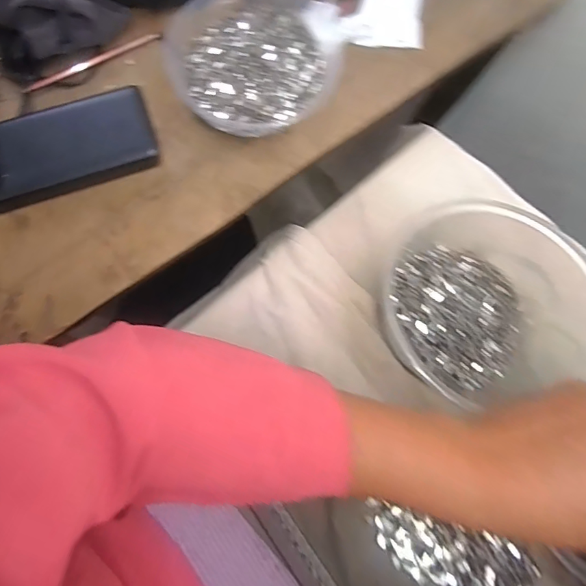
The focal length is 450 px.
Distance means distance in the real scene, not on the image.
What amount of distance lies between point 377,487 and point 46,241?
0.916 ft

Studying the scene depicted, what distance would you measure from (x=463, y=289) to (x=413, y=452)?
180 millimetres

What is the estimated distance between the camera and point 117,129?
33.3cm

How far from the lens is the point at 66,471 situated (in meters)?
0.187

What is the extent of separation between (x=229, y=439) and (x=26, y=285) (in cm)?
20.8

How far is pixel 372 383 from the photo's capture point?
15.05 inches

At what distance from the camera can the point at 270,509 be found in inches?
13.63

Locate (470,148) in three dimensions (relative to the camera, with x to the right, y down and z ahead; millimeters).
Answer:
(225, -197, 627)

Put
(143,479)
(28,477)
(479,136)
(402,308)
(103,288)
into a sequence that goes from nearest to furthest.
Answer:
1. (28,477)
2. (143,479)
3. (103,288)
4. (402,308)
5. (479,136)

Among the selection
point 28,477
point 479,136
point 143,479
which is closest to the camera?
point 28,477

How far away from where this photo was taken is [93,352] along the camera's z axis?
0.226 meters

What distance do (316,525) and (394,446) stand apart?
14.3 centimetres

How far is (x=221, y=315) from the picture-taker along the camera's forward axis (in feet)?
1.256

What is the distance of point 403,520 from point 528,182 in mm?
454

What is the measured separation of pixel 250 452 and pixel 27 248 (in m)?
0.234

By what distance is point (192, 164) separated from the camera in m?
0.361

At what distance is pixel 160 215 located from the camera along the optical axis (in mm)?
353

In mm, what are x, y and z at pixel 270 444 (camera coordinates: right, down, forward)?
(-15, 71, 243)

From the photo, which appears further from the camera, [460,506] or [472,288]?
[472,288]

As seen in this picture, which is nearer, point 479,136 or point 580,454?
point 580,454

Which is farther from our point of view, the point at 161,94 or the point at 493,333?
the point at 493,333

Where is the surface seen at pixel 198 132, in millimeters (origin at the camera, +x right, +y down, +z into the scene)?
(-82, -139, 363)

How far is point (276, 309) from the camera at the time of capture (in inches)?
14.67
